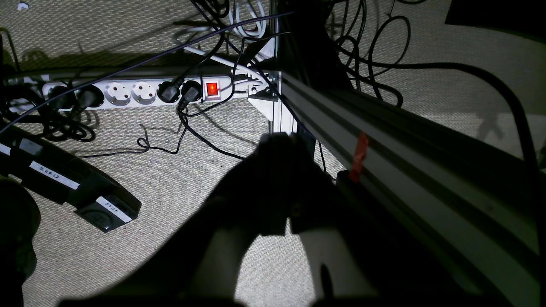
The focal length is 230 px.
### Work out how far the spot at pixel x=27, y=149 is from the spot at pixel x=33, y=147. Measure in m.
about 0.008 metres

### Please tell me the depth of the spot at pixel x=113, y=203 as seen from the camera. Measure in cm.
about 48.0 centimetres

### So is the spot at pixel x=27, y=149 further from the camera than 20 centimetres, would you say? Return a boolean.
true

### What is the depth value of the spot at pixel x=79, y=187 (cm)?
about 45.5 centimetres

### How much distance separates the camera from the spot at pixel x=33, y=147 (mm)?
about 415 millimetres

